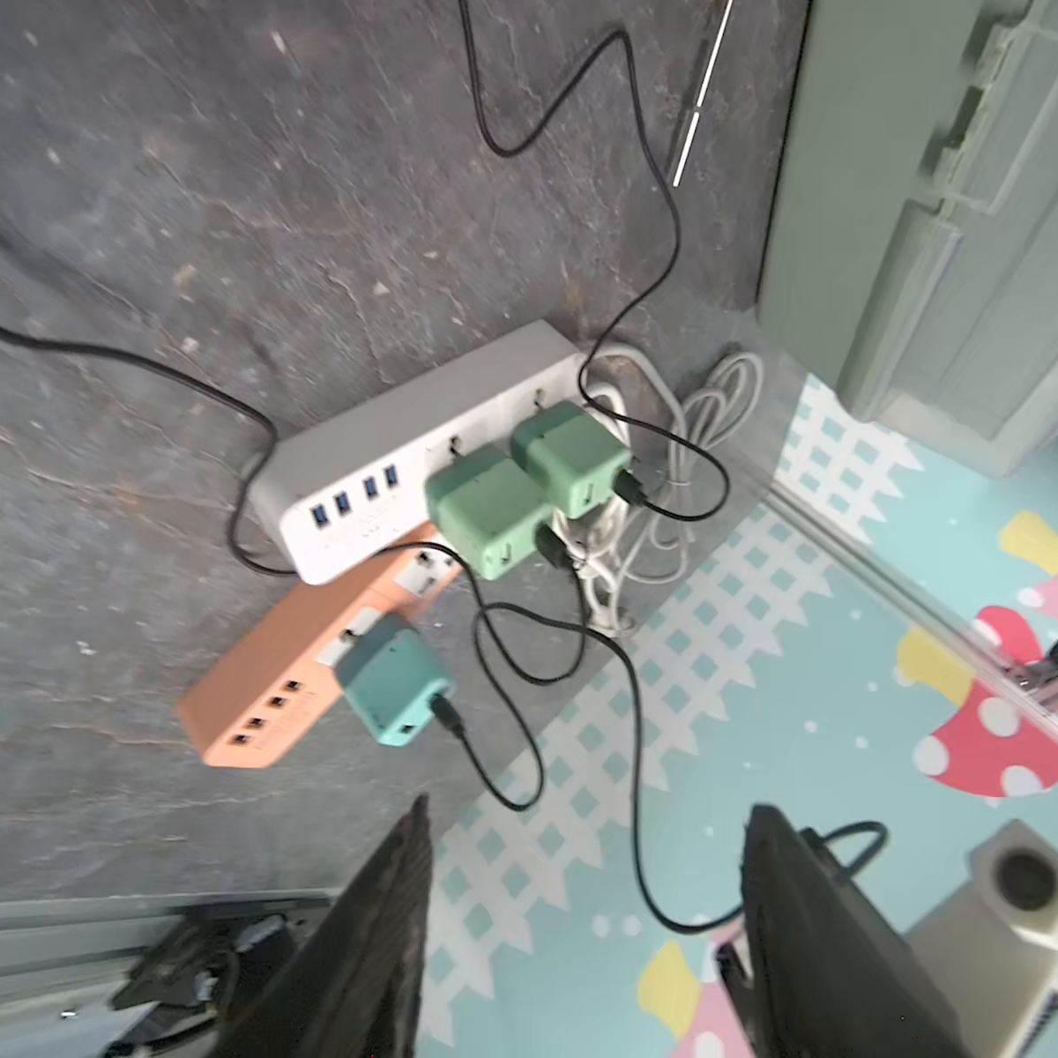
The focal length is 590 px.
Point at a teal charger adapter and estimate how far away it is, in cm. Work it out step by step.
Position in the image: (392, 674)
Endpoints: (355, 643), (430, 719)
Apparent size = √((430 - 355)² + (719 - 643)²) = 107 px
Physical size ≈ 5.1 cm
Distance from the camera = focal length × physical size / apparent size = 590 × 5.1 / 107 = 28.1 cm
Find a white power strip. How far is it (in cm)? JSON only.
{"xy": [339, 487], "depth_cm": 22.7}
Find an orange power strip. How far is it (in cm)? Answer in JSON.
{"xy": [251, 707], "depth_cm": 26.7}
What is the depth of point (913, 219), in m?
0.312
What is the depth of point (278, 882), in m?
0.459
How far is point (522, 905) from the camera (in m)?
0.734
